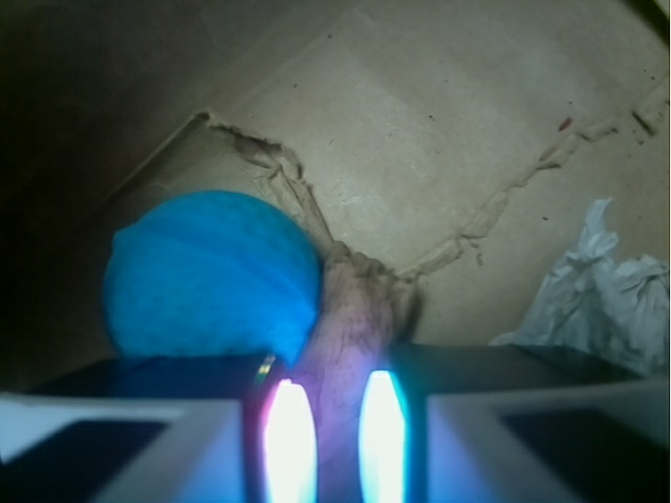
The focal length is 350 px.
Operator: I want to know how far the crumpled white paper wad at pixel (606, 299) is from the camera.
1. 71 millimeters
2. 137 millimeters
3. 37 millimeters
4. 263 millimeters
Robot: 1
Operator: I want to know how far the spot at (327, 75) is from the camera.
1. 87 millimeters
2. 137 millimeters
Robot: 1
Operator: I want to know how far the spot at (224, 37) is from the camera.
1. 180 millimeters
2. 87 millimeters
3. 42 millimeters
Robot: 2
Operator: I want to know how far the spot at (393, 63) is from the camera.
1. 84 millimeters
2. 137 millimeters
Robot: 1
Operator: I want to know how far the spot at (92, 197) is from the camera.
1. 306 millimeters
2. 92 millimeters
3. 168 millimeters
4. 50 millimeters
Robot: 2
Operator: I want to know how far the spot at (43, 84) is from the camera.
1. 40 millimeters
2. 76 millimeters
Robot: 2
